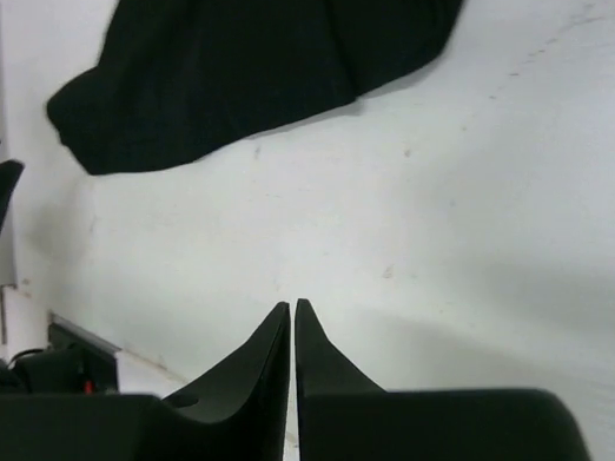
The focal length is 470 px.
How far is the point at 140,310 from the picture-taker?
42.3 centimetres

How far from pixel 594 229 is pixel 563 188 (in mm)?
19

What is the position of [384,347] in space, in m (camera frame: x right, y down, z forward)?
(0.041, 0.062, 0.243)

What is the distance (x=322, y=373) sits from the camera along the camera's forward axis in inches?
3.41

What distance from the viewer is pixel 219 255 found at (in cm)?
33.6

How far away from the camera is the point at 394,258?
236mm

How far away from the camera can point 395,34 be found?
21.9cm

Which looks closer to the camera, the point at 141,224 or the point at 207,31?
the point at 207,31

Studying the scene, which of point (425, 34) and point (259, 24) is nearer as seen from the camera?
point (425, 34)

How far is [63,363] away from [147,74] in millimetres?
314

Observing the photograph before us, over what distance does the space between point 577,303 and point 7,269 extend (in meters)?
0.80

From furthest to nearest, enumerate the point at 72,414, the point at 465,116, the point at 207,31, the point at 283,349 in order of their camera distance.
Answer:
the point at 207,31 → the point at 465,116 → the point at 283,349 → the point at 72,414

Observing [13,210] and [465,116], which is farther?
[13,210]

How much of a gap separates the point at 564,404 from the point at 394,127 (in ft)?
0.47

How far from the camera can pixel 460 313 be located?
0.21 metres

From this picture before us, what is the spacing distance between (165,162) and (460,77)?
24.7 cm

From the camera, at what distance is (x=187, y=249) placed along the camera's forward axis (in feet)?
1.20

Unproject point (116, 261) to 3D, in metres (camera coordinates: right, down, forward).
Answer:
(-0.188, 0.030, 0.453)

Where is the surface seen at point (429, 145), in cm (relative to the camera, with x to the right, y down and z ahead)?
(5.7, -4.0, 21.9)

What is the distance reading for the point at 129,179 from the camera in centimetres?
42.3

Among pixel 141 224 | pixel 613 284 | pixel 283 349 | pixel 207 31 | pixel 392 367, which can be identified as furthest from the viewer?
pixel 141 224

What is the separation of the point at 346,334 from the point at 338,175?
0.292ft

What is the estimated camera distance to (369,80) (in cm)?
23.4
